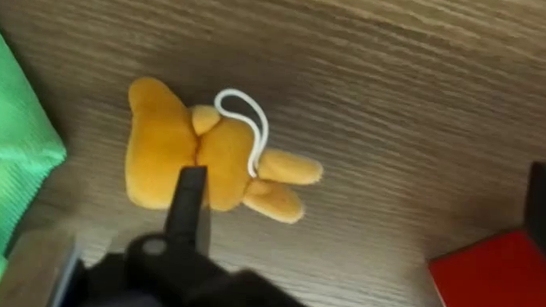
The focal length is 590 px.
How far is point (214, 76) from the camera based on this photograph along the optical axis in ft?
0.837

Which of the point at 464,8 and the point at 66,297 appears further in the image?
the point at 464,8

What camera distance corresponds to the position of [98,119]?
26.4cm

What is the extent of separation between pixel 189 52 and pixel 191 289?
0.169 metres

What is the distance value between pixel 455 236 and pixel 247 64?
13.2 cm

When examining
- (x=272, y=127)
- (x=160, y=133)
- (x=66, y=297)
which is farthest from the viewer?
(x=272, y=127)

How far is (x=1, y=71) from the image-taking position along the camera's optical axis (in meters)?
0.238

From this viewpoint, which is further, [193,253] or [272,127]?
[272,127]

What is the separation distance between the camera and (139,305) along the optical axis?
11.1 cm

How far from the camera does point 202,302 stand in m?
0.092

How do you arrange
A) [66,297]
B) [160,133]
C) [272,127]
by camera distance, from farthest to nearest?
[272,127] → [160,133] → [66,297]

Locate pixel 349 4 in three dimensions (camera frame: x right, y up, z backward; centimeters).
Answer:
(3.2, 6.3, -24.3)

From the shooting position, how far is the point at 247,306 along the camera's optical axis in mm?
90

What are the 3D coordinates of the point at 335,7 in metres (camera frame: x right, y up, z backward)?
(0.026, 0.061, -0.243)

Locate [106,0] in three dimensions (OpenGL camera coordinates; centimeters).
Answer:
(-7.0, 6.4, -24.2)

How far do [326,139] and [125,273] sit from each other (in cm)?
16.6

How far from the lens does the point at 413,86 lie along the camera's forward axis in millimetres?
256

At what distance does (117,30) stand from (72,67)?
0.088ft

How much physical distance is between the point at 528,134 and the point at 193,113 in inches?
5.94

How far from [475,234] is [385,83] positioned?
0.298 ft

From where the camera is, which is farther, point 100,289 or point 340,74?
point 340,74

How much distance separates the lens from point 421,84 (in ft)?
0.839

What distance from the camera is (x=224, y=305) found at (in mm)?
91
